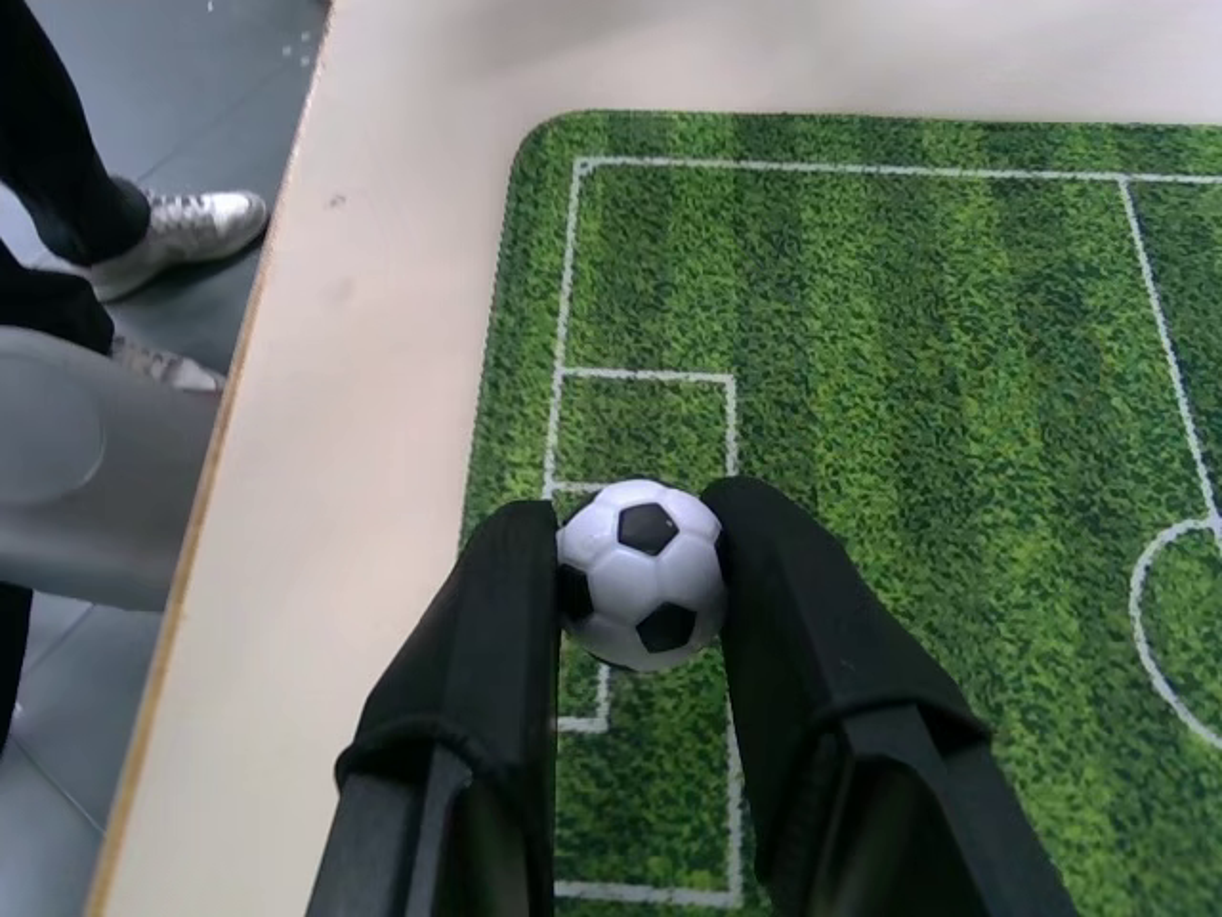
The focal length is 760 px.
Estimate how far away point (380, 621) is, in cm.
11.7
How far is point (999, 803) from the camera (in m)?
0.06
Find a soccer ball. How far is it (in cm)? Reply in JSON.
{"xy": [642, 587], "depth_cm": 8.2}
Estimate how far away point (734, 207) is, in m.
0.14
